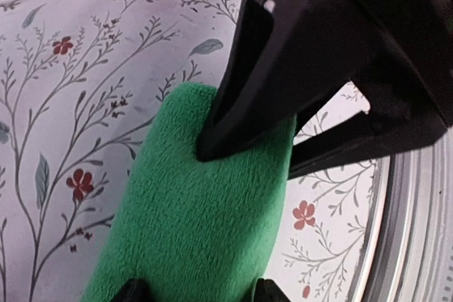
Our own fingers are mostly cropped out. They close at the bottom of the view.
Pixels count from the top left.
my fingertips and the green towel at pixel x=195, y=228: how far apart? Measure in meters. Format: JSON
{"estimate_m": 0.025}
